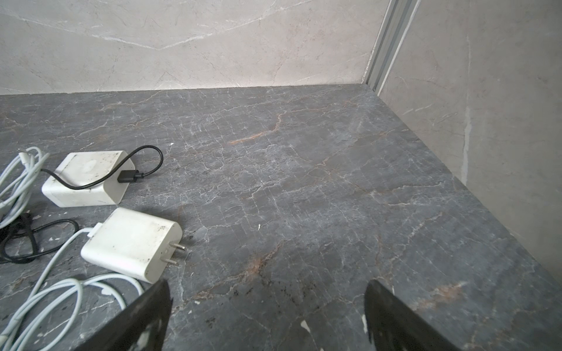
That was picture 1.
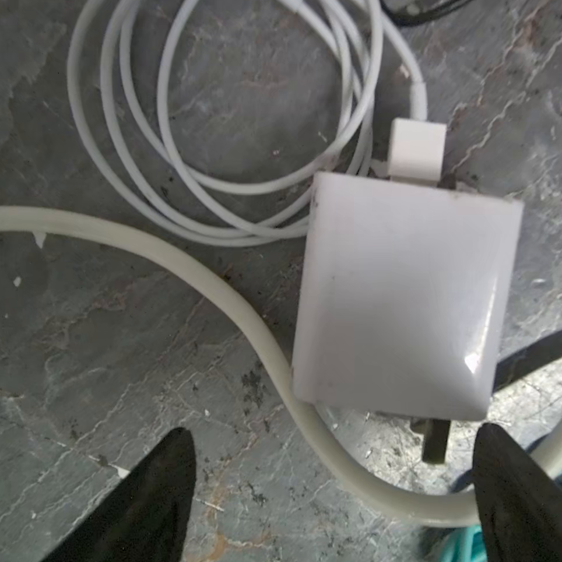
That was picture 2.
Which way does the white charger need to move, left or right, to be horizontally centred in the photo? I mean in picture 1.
right

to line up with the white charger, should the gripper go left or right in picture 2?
right

